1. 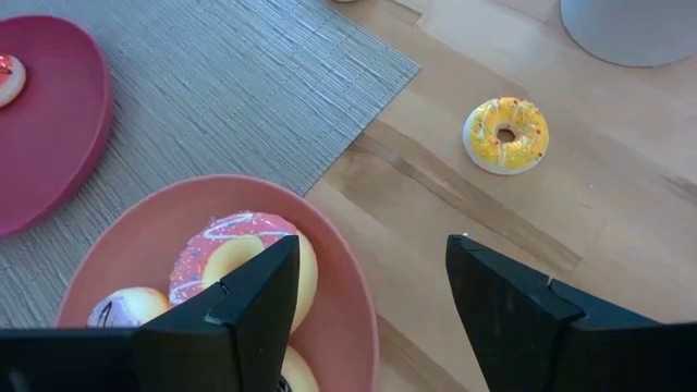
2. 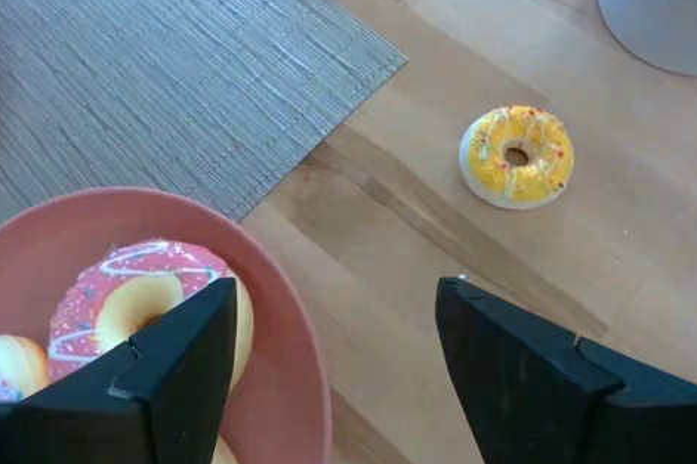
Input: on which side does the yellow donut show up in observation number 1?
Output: Right
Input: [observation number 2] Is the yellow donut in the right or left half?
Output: Right
